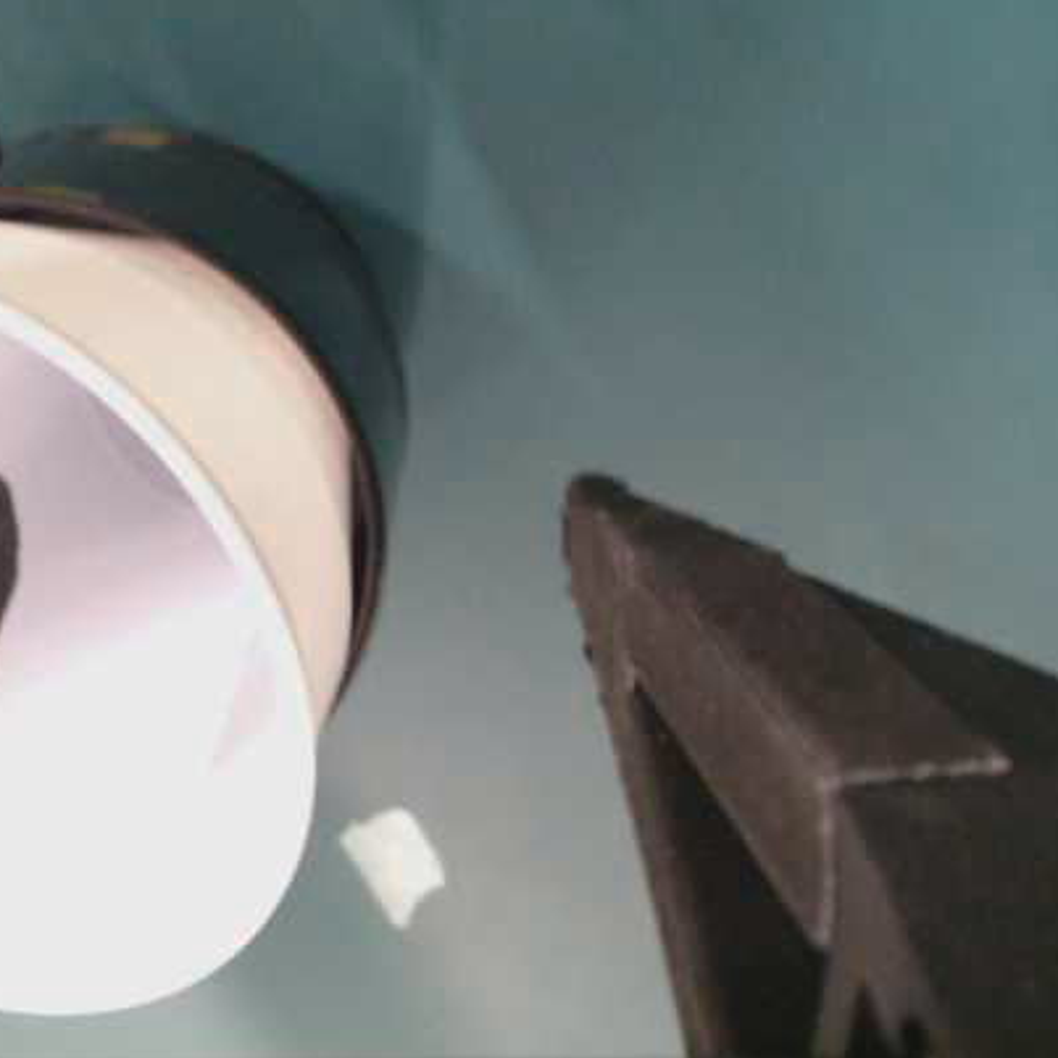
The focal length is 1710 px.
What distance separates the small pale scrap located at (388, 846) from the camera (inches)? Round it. 11 inches
